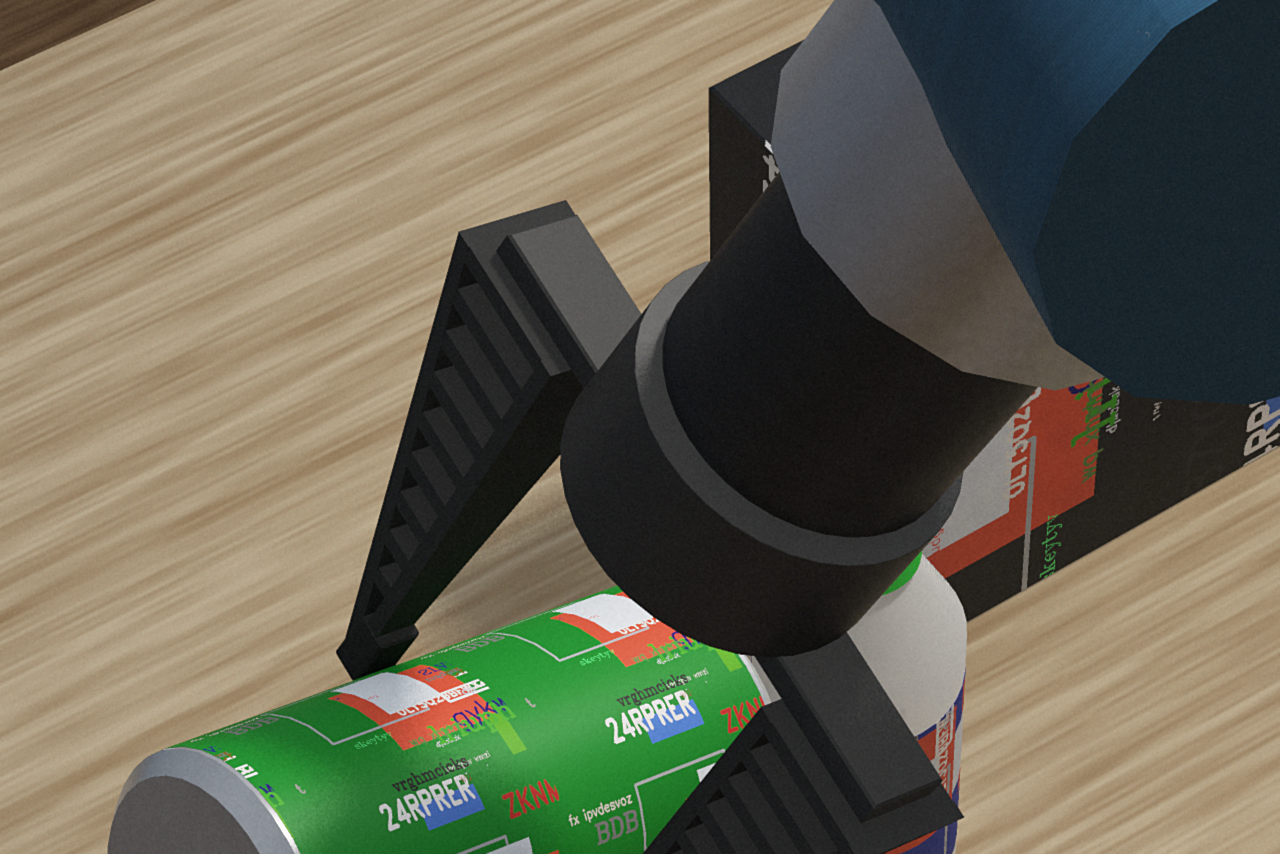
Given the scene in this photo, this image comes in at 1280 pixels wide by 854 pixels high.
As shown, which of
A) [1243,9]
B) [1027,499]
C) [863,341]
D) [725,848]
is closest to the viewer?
[1243,9]

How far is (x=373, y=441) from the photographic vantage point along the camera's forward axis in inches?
56.66

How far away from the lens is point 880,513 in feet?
2.744

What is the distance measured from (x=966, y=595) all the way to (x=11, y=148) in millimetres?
337

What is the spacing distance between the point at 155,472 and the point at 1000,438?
253 millimetres

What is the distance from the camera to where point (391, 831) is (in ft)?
3.009

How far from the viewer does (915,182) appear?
0.767m

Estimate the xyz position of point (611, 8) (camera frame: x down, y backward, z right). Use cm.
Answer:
(-12.9, -155.2, -0.9)

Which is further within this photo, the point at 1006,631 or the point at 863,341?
the point at 1006,631

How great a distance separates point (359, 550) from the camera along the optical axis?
1.413 meters

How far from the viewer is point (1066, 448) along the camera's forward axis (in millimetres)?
1363

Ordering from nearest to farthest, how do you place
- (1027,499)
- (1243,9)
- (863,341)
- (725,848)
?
(1243,9), (863,341), (725,848), (1027,499)

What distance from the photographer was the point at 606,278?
2.941ft

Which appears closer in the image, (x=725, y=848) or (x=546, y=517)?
(x=725, y=848)

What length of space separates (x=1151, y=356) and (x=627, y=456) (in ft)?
0.425

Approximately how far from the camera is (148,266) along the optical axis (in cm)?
148.5

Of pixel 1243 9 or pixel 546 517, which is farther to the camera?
pixel 546 517

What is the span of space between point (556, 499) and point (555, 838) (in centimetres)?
48.9

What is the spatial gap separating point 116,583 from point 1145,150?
0.737m

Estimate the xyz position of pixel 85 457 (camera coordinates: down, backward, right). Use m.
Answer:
(0.009, -1.437, -0.159)

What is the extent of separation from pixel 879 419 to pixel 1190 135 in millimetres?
118

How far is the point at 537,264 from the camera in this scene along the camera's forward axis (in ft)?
2.923

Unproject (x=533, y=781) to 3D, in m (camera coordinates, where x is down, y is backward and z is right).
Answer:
(0.066, -0.938, -0.020)
